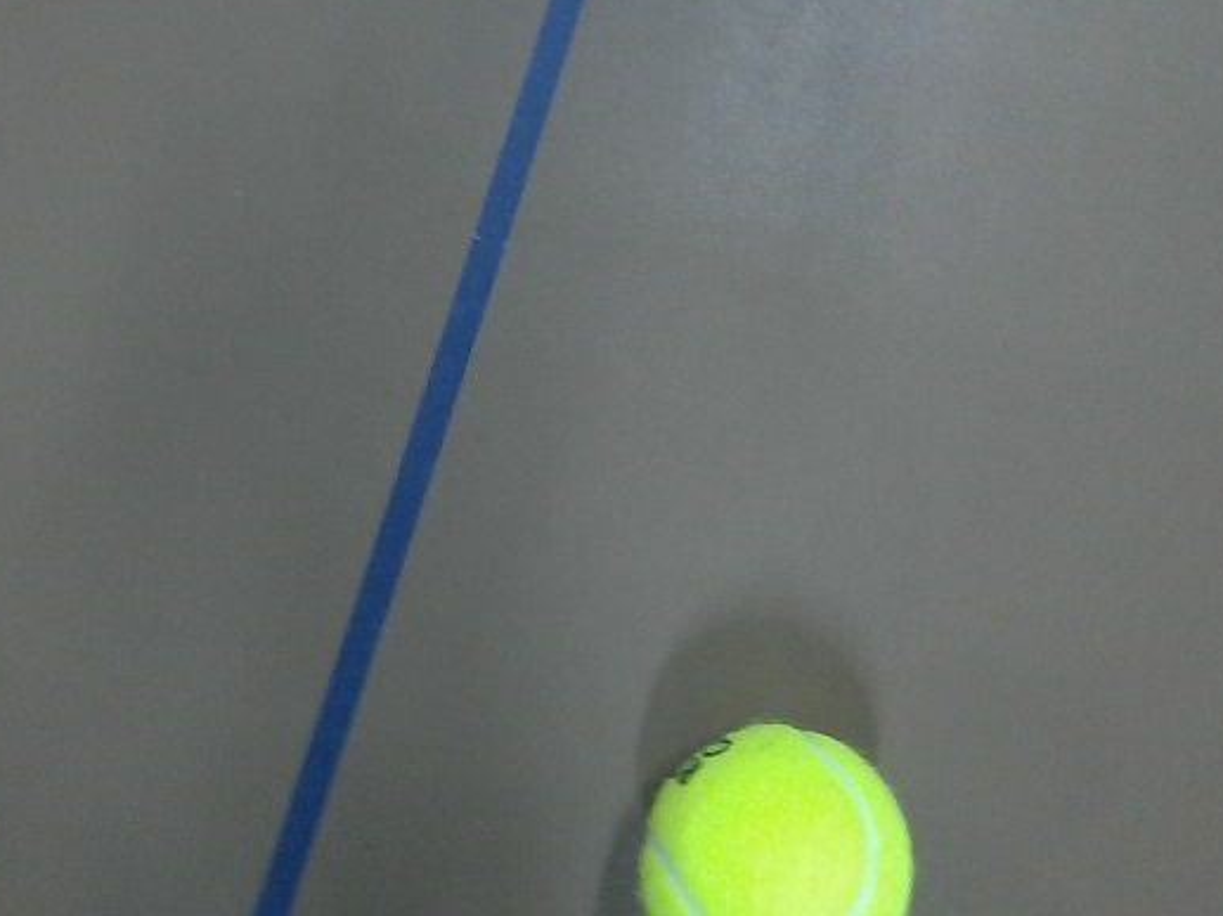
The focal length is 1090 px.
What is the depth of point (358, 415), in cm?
32.3
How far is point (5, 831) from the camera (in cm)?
31.0
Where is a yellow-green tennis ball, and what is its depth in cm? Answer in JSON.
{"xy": [772, 822], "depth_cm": 26.4}
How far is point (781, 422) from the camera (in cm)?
32.8
